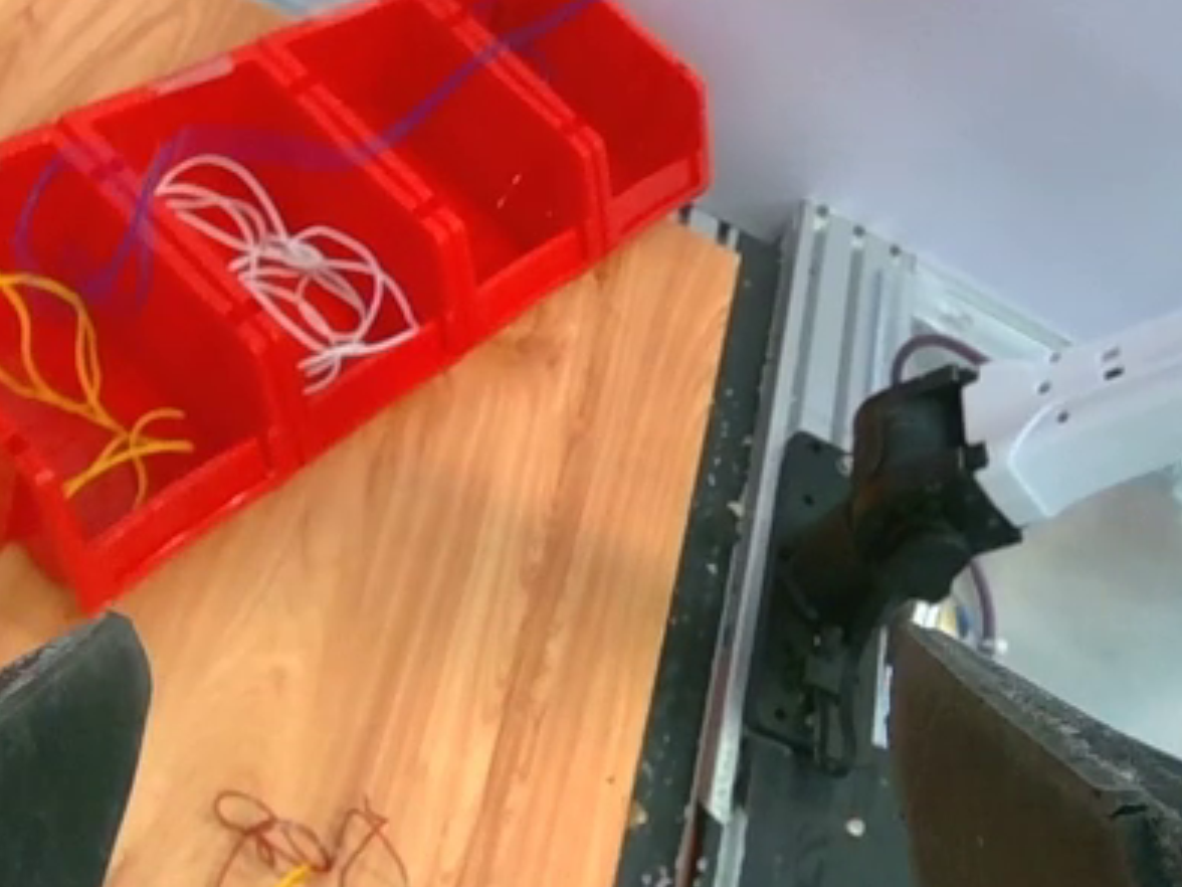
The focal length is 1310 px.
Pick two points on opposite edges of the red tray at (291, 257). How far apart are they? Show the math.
Physical size ≈ 18.1 cm
Edge pixels: (168, 79), (391, 402)
Size in the image = √((391 − 168)² + (402 − 79)²) = 393 px
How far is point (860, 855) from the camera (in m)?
0.630
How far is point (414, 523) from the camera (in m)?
0.632
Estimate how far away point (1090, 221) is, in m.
0.864
